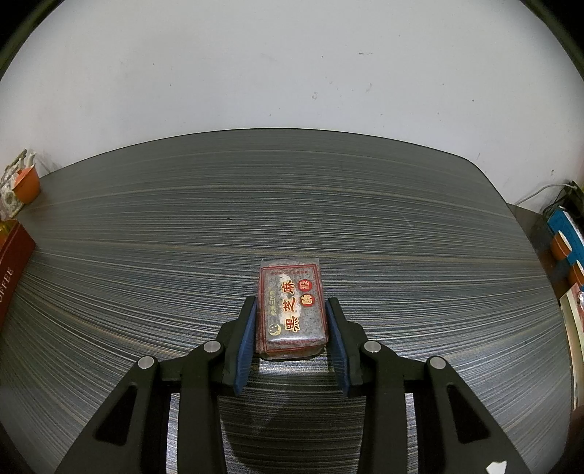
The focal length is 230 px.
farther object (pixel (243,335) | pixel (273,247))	pixel (273,247)
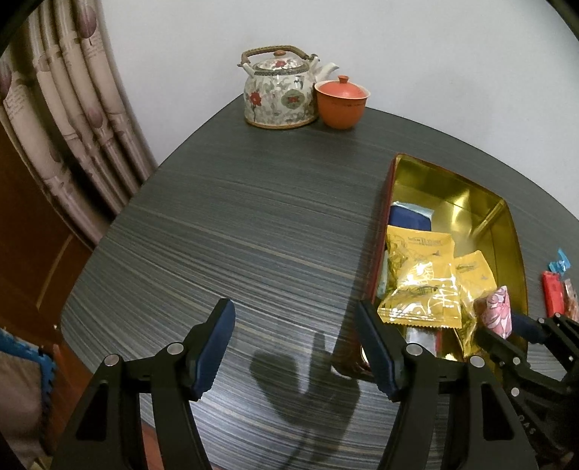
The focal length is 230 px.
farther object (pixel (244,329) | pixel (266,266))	pixel (266,266)
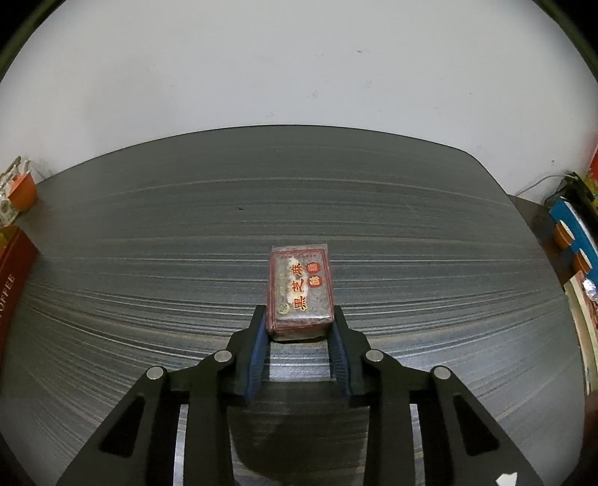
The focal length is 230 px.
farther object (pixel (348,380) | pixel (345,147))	pixel (345,147)
